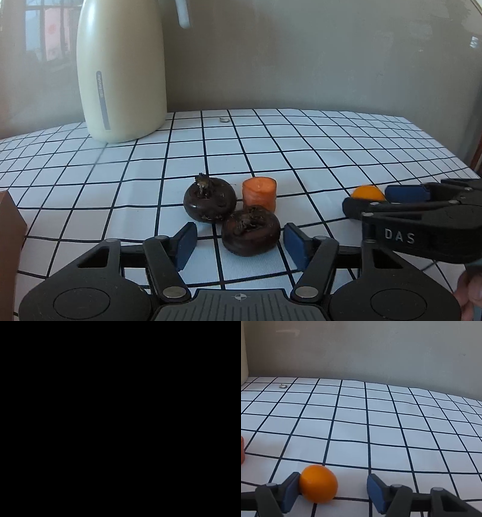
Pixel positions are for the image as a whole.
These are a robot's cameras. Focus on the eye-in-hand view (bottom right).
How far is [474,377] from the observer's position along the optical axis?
404mm

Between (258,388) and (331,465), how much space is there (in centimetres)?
24.3

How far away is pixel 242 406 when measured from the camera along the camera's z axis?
26.5 cm

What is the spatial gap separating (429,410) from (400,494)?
0.26 metres

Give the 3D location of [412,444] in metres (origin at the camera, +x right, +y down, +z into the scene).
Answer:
(0.066, 0.032, 0.235)

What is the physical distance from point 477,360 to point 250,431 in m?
0.49

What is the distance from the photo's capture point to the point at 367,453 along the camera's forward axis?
0.21 meters

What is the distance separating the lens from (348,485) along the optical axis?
0.17 metres

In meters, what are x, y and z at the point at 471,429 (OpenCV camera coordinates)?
(0.195, 0.015, 0.289)

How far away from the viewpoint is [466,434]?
272 mm

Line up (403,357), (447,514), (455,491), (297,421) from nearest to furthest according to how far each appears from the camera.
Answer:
(447,514), (455,491), (297,421), (403,357)

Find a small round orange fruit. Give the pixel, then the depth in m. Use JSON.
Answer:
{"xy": [319, 483], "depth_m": 0.122}

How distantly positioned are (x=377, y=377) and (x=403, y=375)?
59 millimetres

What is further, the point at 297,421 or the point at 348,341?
the point at 348,341

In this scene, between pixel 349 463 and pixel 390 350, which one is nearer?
pixel 349 463

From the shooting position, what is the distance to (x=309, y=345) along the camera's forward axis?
14.63 inches

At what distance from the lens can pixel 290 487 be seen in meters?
0.10

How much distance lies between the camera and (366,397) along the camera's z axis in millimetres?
331
